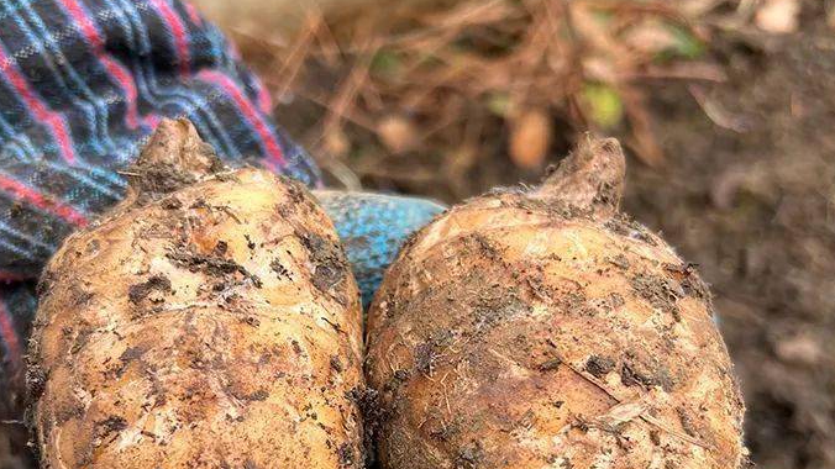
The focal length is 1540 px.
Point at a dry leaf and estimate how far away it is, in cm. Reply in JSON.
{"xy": [530, 138], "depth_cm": 53.9}
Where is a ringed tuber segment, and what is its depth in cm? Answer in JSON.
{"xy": [203, 390], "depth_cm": 27.7}
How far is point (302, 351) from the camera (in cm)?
28.8
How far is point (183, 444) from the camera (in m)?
0.274
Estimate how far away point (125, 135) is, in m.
0.356
